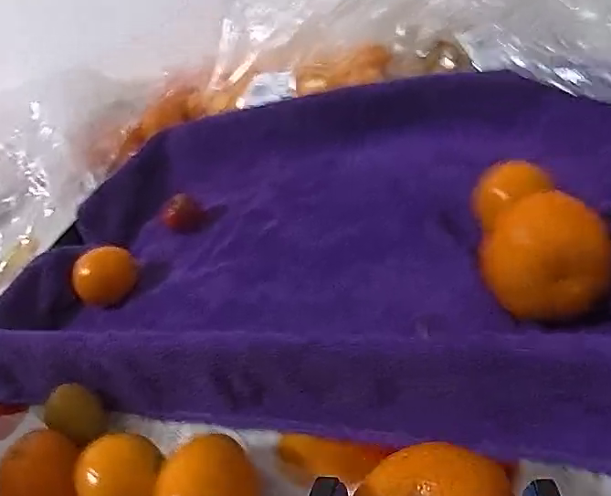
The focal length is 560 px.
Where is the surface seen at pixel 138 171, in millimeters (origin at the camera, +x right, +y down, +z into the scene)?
(-118, -56, 380)

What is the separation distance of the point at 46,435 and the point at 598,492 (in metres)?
0.197

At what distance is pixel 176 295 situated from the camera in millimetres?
277

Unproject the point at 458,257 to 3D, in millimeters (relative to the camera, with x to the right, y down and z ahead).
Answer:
(59, 3, 212)

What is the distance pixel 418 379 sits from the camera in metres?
0.148

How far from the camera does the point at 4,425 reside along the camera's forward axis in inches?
10.32

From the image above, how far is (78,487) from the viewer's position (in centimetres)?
17.3

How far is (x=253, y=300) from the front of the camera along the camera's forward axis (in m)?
0.248

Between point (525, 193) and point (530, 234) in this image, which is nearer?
point (530, 234)

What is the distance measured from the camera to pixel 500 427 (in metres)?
0.142

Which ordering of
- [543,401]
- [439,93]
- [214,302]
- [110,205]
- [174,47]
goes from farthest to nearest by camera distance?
1. [174,47]
2. [110,205]
3. [439,93]
4. [214,302]
5. [543,401]

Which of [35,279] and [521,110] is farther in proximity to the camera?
[35,279]

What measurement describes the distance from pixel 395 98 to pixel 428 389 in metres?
0.214

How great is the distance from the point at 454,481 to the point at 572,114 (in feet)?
0.697

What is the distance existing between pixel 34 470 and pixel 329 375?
121mm

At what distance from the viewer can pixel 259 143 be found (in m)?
0.369

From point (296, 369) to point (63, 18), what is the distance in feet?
2.016

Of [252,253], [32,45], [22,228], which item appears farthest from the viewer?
[32,45]

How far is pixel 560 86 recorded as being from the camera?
0.830 ft

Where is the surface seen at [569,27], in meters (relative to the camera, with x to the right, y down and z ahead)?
(0.139, -0.130, 0.275)

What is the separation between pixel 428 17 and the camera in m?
0.361

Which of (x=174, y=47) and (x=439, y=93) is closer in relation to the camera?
(x=439, y=93)
